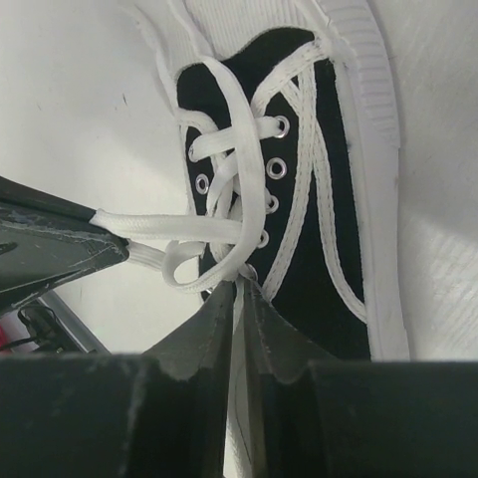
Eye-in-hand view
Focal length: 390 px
remaining stroke from fingertips to the black tongue at (254, 62) (centimetres):
7.1
forward gripper travel left to the shoe at (278, 85) (centimetres):
5.7
L/R of the shoe at (278, 85) w.r.t. gripper:
right
the black tongue at (254, 62) L-R distance from jaws (centimetres):
right by 0.7
